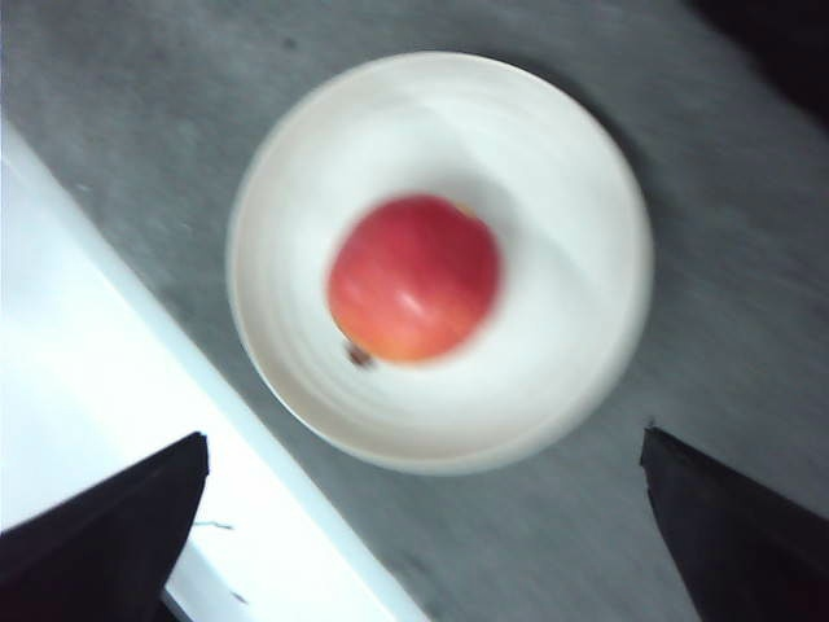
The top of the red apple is 72 millimetres above the table.
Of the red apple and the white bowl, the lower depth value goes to the red apple.
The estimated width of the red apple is 64 millimetres.
